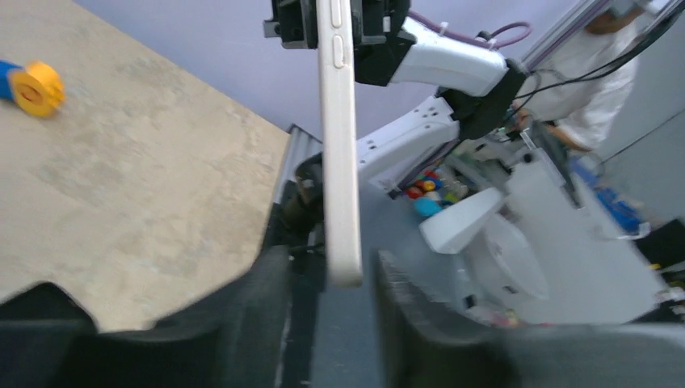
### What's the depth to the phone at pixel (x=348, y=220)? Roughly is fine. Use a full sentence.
From the look of it, the phone at pixel (x=348, y=220) is 12 centimeters from the camera.

